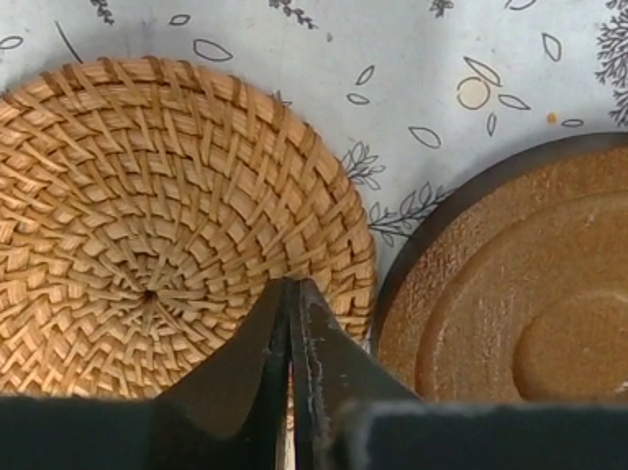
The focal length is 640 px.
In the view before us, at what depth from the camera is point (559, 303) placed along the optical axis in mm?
154

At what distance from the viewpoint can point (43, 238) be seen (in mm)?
145

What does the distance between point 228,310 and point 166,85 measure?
54 millimetres

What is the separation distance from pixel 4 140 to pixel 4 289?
0.036 metres

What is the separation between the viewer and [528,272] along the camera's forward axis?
15.0cm

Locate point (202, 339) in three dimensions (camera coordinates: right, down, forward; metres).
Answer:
(-0.027, 0.025, 0.156)

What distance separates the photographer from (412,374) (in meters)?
0.158

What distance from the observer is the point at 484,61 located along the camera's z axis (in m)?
0.141

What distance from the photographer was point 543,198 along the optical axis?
0.467ft

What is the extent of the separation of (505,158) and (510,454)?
12.5 centimetres

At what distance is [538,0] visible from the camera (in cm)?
13.6

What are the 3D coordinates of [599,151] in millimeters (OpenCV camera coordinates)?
(62, -18, 140)

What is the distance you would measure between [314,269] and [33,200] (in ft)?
0.214

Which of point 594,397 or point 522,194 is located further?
point 594,397

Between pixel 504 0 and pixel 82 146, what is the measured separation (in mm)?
96

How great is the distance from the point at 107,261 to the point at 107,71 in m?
0.043

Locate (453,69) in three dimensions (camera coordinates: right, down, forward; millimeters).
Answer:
(31, -36, 141)

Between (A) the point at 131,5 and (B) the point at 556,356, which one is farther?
(B) the point at 556,356

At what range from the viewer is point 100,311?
152 millimetres

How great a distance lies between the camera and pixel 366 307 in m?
0.156
